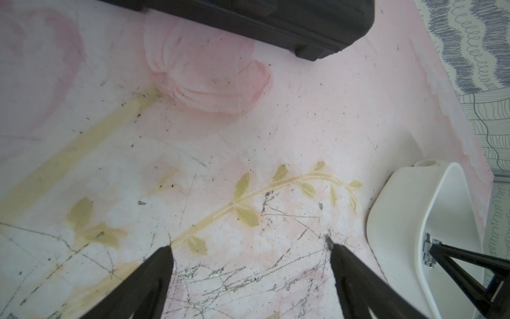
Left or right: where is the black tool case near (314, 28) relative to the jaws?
Right
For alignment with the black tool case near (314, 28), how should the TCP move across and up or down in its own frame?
Right: 2.0 inches, up: 4.3 inches
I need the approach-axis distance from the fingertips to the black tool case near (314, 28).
4.4 inches
